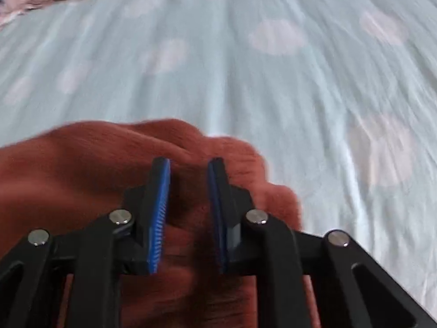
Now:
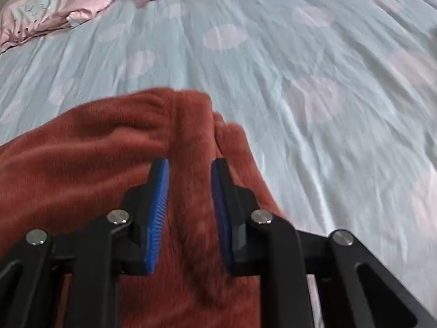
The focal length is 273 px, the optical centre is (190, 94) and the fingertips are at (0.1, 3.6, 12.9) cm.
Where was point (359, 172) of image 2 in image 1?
[412, 260]
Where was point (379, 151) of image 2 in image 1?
out of view
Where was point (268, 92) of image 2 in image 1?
[327, 128]
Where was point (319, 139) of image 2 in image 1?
[379, 209]
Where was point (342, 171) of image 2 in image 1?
[396, 255]
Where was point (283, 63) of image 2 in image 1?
[349, 89]
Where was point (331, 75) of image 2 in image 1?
[404, 118]
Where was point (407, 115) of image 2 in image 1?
out of view
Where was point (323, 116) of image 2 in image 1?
[389, 178]
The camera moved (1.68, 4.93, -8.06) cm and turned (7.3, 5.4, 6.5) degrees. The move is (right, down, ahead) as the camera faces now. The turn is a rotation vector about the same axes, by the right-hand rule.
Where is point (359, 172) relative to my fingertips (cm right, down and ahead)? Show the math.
Same point in image 1: (412, 260)
Lens distortion: too large to triangulate
Depth ≈ 20.3 cm
Right of the camera ≈ 15.2 cm
Down from the camera ≈ 7.0 cm
From the fingertips = (right, down, depth) − fingertips = (15.2, 7.0, 20.3) − (0.1, 3.6, 12.9) = (15.1, 3.4, 7.4) cm
Between the fingers? no
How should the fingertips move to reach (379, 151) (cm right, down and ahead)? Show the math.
Same point in image 1: out of view, so can't triangulate
Depth ≈ 20.7 cm
Right of the camera ≈ 17.8 cm
Down from the camera ≈ 5.4 cm
From the fingertips = (right, down, depth) − fingertips = (17.8, 5.4, 20.7) − (0.1, 3.6, 12.9) = (17.7, 1.8, 7.8) cm
Between the fingers? no
